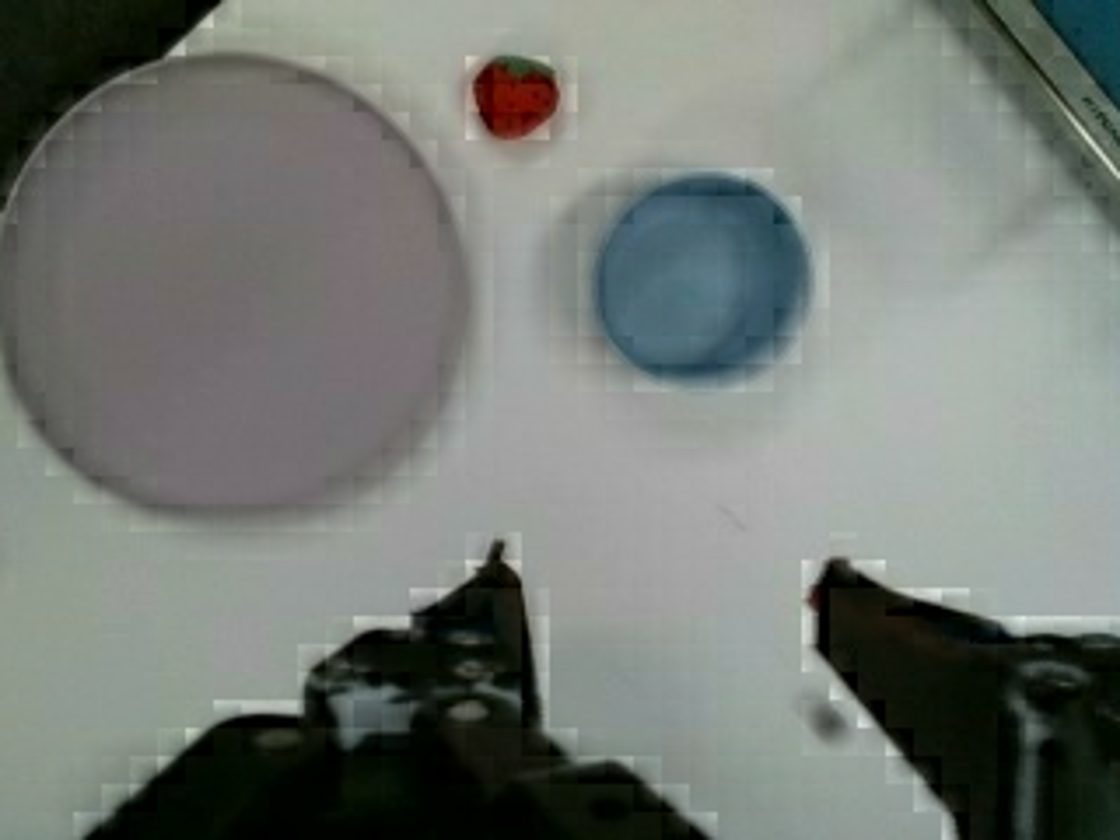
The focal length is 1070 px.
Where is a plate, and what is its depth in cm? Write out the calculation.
Position in the image: (232, 278)
Edge pixels: (231, 54), (231, 512)
Apparent span = 512 - 54 = 458 px
Actual span ~ 24.4 cm
Depth = focal length * actual span / apparent span = 1070 * 24.4 / 458 = 57.0 cm
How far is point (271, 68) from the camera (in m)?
0.575
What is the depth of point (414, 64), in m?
0.587
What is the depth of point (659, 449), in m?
0.594
